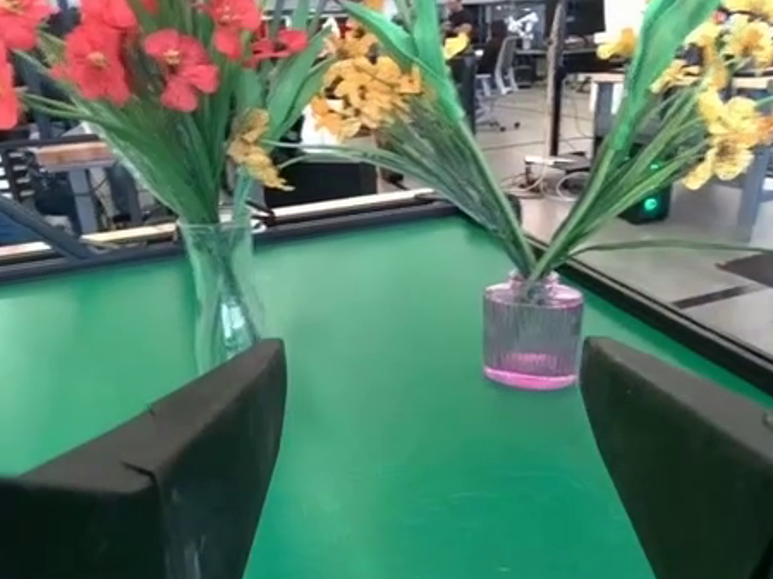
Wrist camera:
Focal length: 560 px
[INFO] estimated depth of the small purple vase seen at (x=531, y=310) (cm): 38.1
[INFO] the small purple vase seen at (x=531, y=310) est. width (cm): 6.6
